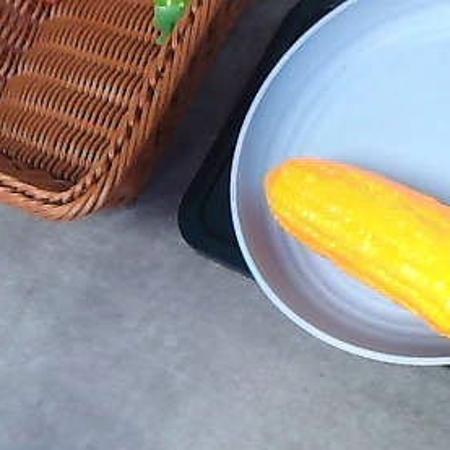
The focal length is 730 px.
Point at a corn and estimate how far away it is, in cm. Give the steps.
Location: (413, 247)
Endpoints: (373, 287), (425, 195)
Span in the image = sqrt((425 - 373)^2 + (287 - 195)^2) = 106 px
Real span: about 4.4 cm
Depth = focal length * real span / span in the image = 730 * 4.4 / 106 = 30.3 cm
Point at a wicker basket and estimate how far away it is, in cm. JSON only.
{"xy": [41, 103], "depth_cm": 46.4}
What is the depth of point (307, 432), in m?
0.341
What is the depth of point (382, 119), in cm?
37.1
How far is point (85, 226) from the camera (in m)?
0.431
